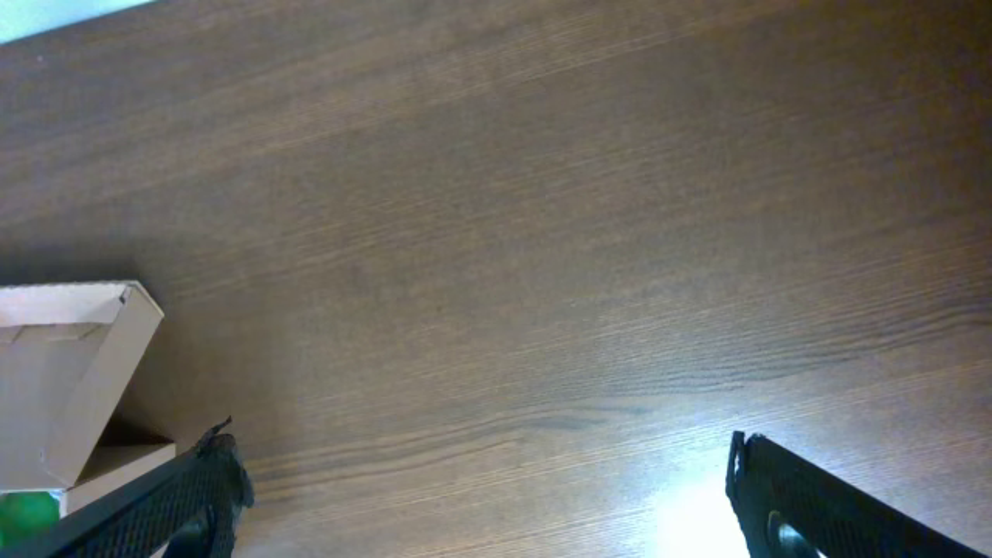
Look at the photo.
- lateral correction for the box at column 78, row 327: left
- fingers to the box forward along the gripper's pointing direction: 266 mm
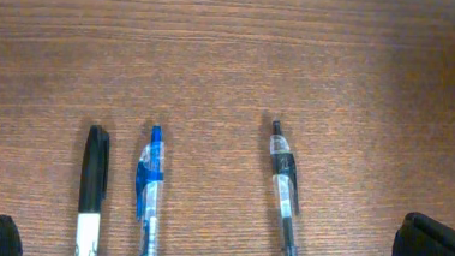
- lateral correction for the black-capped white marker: left
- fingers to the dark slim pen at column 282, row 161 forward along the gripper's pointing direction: 121 mm
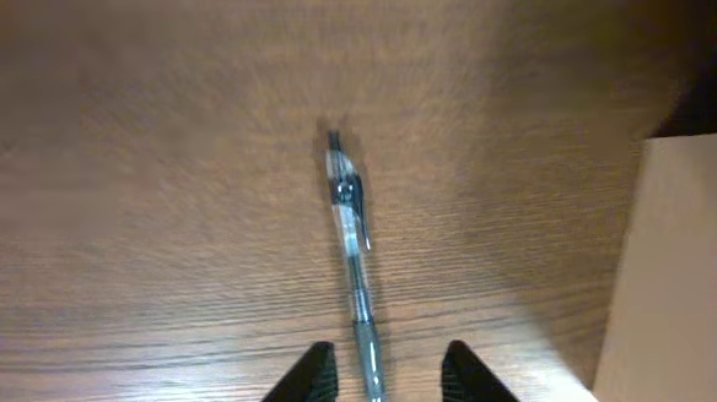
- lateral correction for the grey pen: left
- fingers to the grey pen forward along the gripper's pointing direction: 94 mm
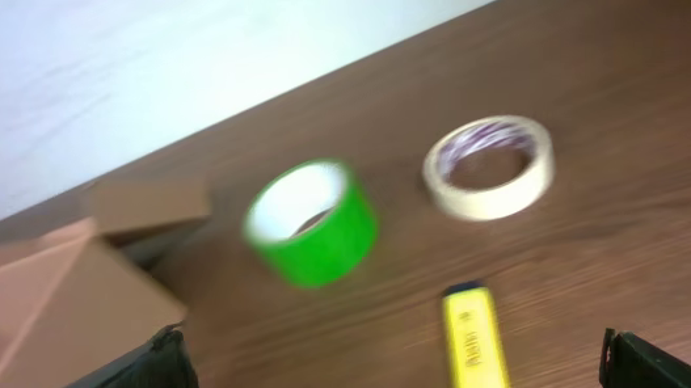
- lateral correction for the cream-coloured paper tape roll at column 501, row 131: right
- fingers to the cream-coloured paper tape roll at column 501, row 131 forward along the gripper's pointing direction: 269 mm
